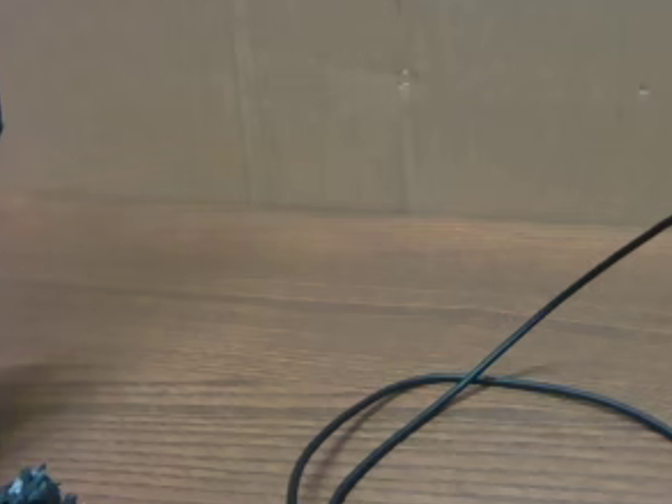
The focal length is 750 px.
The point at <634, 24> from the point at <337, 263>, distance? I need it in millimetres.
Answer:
288 millimetres
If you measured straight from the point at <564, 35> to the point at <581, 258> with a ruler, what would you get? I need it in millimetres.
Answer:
172 millimetres
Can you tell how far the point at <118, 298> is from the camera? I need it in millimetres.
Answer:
564 millimetres
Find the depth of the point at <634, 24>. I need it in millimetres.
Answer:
530 millimetres
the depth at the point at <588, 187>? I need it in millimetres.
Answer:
592 millimetres
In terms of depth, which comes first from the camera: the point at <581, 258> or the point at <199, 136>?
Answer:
The point at <581, 258>
